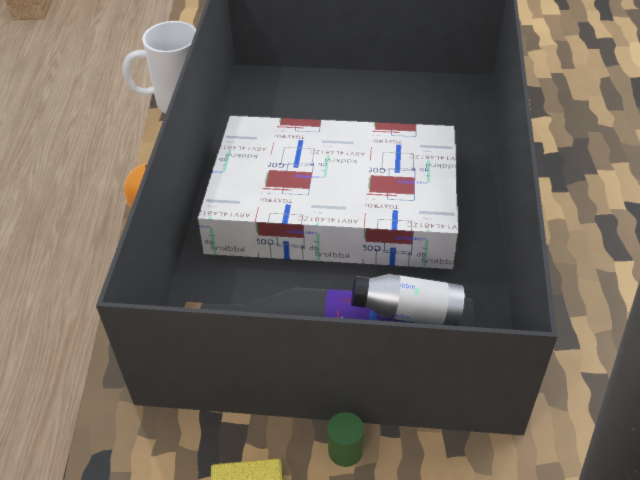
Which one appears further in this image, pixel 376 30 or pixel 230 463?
pixel 376 30

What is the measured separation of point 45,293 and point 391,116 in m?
0.946

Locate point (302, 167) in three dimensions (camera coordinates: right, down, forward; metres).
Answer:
(-0.021, -0.088, 0.966)

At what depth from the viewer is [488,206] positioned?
39.49 inches

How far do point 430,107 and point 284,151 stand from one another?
264 mm

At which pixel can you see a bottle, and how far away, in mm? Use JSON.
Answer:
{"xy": [410, 299], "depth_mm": 755}

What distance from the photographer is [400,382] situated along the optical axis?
743 mm

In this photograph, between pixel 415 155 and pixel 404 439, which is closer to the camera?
pixel 404 439

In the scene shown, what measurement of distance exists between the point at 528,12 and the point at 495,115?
0.930 feet

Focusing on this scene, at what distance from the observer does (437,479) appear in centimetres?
76.3

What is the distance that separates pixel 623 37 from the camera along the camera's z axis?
1.249 m

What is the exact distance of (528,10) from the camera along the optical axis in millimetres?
1307

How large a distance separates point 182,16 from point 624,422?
3.851 feet

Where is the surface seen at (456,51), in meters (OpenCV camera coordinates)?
(0.200, -0.277, 1.163)

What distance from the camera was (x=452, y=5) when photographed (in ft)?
3.636

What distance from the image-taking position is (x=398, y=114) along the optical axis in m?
1.130

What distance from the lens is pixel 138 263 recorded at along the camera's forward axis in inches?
31.49

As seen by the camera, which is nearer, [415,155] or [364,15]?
[415,155]
